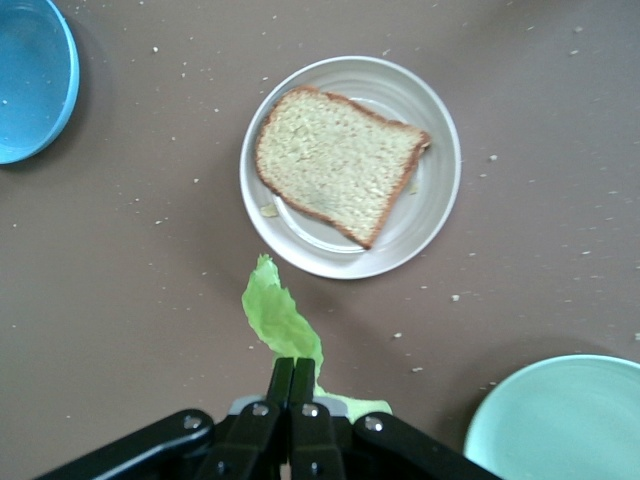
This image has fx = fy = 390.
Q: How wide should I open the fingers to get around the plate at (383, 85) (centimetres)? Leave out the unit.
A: 19.9
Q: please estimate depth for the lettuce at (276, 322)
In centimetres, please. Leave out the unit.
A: 15.8
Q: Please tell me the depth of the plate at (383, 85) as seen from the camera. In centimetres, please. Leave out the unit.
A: 34.3
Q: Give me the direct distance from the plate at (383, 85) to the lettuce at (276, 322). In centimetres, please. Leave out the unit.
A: 26.3
